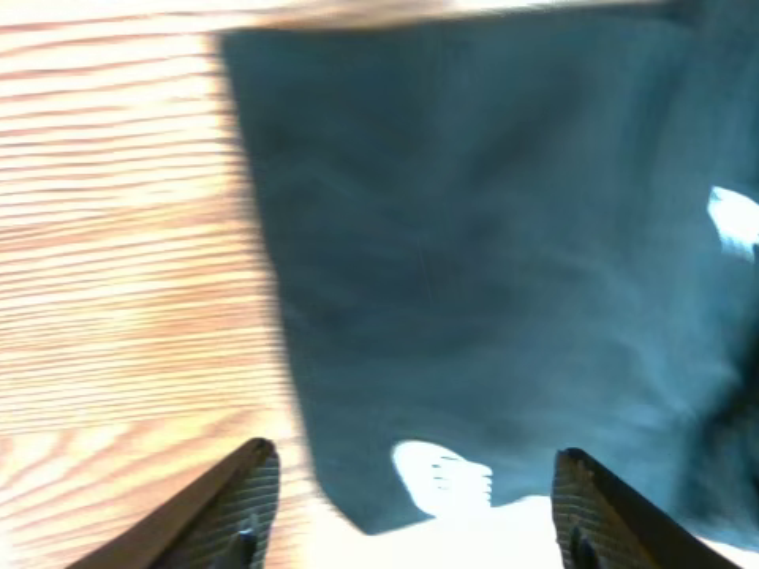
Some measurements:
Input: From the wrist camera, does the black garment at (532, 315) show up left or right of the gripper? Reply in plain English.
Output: Measured against the claw, the black garment lies right.
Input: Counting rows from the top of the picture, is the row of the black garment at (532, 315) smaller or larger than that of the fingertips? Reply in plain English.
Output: The row number is smaller for the black garment at (532, 315).
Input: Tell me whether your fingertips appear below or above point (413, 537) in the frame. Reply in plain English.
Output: The fingertips appear above point (413, 537) in the frame.
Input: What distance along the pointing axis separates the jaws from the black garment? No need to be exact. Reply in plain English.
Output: Looking down the gripper's axis, the fingertips are behind the black garment by 10cm.
